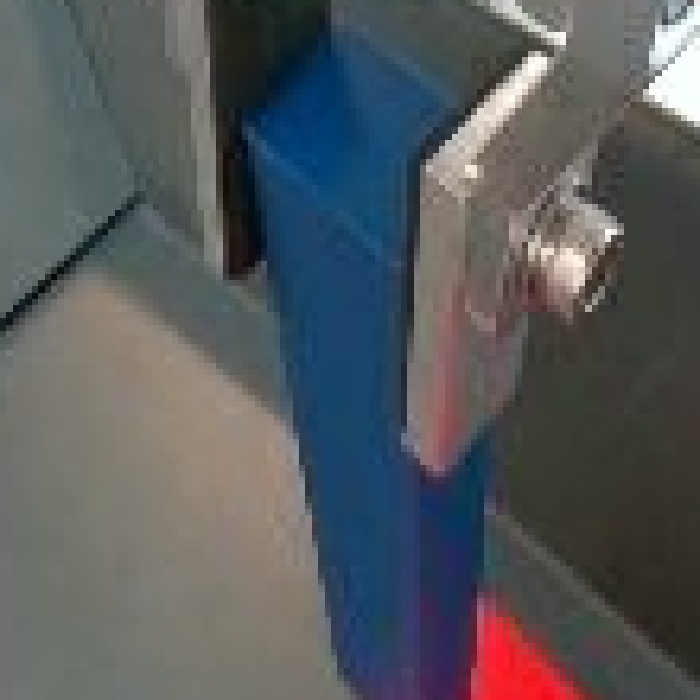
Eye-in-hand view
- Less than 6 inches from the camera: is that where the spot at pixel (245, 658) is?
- No.
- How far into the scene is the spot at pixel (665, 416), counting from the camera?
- Approximately 14 inches.
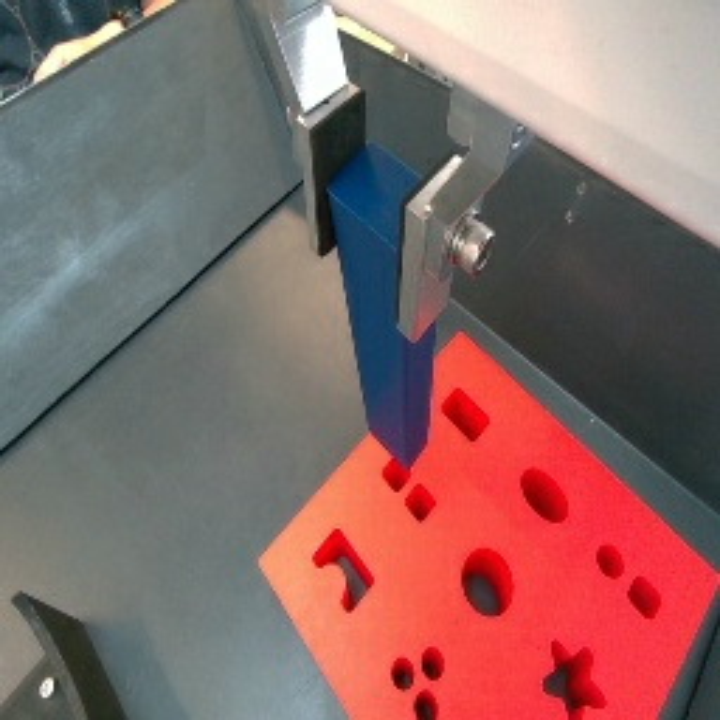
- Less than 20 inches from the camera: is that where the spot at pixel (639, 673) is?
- Yes.
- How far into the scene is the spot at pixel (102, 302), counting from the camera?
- Approximately 19 inches.
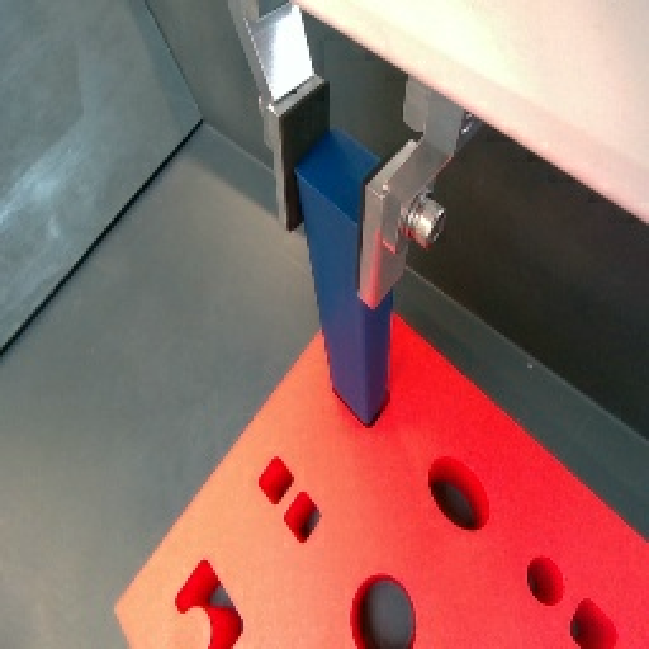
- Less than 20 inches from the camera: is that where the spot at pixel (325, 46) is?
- Yes.
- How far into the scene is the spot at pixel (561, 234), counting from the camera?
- Approximately 10 inches.
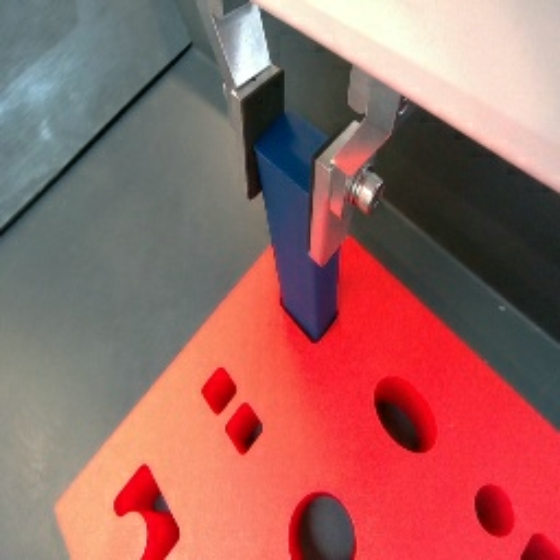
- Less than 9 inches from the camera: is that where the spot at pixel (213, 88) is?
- No.
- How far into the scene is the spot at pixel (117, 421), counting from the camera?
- Approximately 11 inches.
